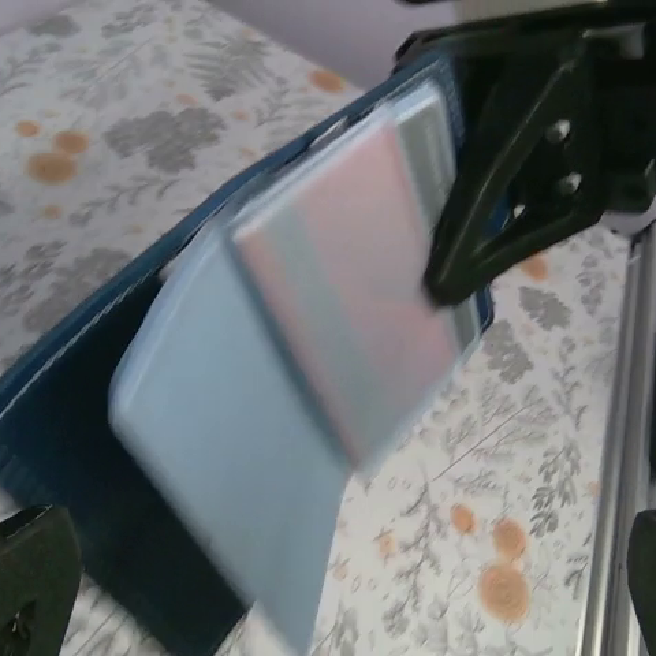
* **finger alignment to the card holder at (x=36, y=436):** left by 6 cm, then up by 1 cm
